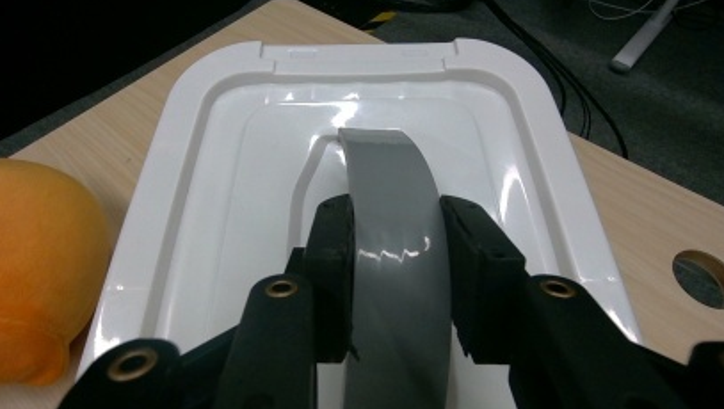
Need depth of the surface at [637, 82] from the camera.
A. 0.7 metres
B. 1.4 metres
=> B
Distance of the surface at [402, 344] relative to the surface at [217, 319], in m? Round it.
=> 0.1 metres
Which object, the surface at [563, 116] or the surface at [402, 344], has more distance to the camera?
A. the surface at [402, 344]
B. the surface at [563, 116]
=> B
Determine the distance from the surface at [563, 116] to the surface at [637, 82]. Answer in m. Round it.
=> 0.4 metres
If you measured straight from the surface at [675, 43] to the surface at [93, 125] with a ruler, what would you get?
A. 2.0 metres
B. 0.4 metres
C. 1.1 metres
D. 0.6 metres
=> A
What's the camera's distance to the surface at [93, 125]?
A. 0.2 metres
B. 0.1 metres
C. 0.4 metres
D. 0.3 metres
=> C
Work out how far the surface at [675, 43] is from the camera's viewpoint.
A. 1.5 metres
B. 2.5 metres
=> A
